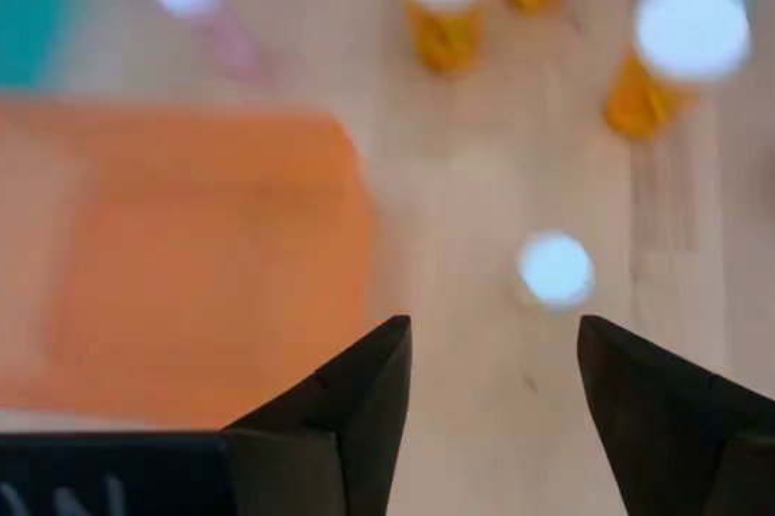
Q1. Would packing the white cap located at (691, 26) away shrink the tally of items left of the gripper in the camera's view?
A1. no

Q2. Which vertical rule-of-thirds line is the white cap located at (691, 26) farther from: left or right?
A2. left

